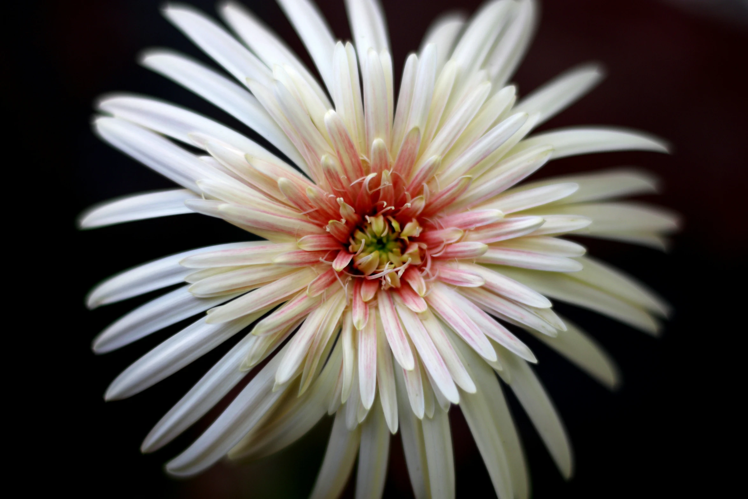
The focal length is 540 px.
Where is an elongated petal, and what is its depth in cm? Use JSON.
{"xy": [149, 277], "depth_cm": 9.1}
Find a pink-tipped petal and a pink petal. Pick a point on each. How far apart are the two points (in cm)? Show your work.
Pink-tipped petal: pixel (367, 361), depth ≈ 9.1 cm
Pink petal: pixel (394, 331), depth ≈ 9.4 cm
Offset across the image ≈ 0.7 cm
Depth offset = 9.4 - 9.1 = 0.3 cm
Distance = sqrt(offset across the image^2 + depth offset^2) = sqrt(0.7^2 + 0.3^2) = 0.8 cm
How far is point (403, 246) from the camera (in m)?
0.106
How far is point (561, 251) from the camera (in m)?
0.097
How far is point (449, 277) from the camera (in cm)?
9.9
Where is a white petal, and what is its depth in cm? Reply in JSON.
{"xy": [182, 125], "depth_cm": 9.5}
